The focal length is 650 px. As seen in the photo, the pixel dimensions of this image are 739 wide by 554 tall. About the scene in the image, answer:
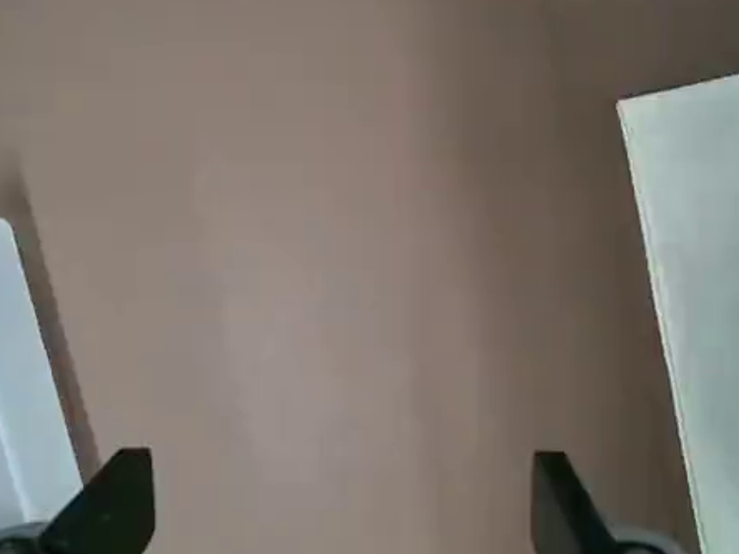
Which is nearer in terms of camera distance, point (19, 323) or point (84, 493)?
point (84, 493)

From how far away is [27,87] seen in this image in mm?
579

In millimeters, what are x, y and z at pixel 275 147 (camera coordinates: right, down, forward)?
(-84, -117, 578)

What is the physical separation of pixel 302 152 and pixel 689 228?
1.163 ft

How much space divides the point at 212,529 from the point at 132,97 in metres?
0.417

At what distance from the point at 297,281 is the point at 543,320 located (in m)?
0.229

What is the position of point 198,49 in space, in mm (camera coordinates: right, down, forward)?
(-151, -203, 567)

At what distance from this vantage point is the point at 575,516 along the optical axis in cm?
11.1

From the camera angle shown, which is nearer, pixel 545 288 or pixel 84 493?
pixel 84 493

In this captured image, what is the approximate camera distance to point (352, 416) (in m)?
0.615

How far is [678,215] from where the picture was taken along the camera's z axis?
0.569 metres

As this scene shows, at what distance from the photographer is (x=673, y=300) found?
58.1cm

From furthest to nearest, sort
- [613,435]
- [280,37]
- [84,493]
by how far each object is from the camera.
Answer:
[613,435] > [280,37] > [84,493]

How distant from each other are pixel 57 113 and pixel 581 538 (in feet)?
1.976

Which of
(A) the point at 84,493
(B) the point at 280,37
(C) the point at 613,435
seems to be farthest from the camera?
(C) the point at 613,435

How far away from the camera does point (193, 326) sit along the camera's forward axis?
1.993 ft

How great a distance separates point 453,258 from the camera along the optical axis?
588 mm

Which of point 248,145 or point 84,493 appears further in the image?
point 248,145

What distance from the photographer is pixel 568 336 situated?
0.595m

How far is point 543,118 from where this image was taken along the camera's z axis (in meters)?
0.565

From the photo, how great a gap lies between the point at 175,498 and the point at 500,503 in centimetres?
31.3

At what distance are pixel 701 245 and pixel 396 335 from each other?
0.940 feet

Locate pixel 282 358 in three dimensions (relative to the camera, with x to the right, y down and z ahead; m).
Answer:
(-0.081, 0.076, 0.609)
